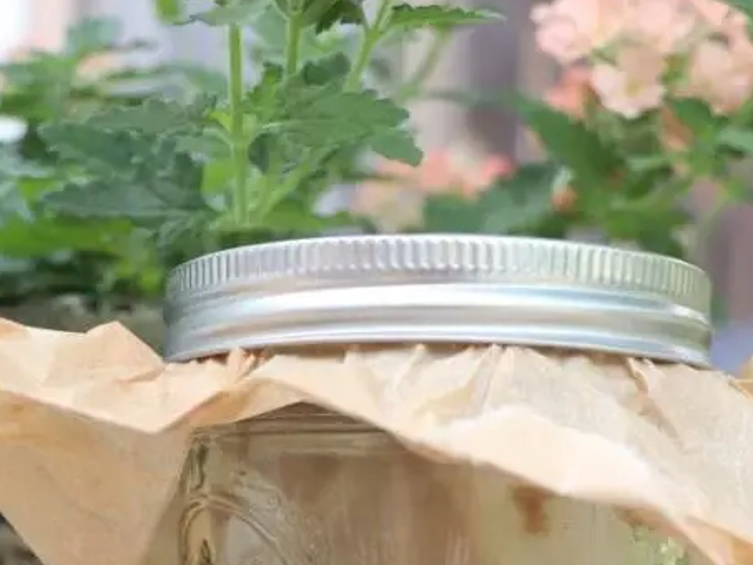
[INFO] range to the parchment paper: 14.3 inches
[INFO] length (the silver screw band lid at <441, 296>): 3.4 inches
